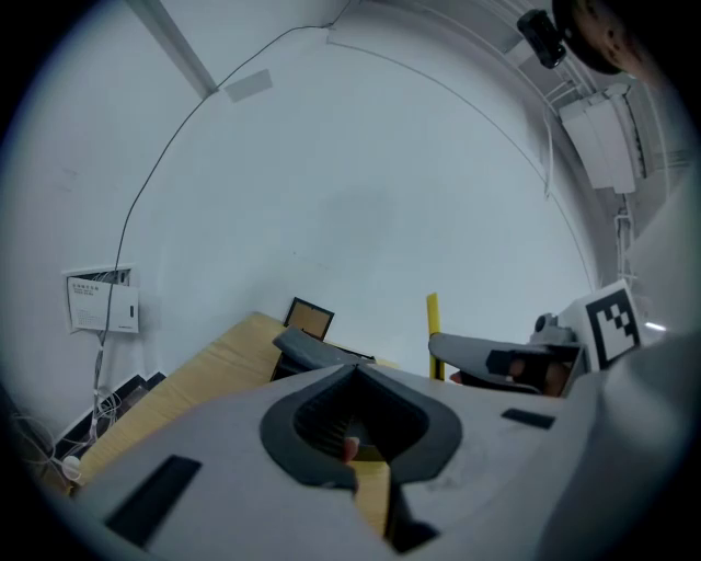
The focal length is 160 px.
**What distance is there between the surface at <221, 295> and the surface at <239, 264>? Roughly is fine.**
14 cm

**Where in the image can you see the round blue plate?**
I don't see any round blue plate in this image.

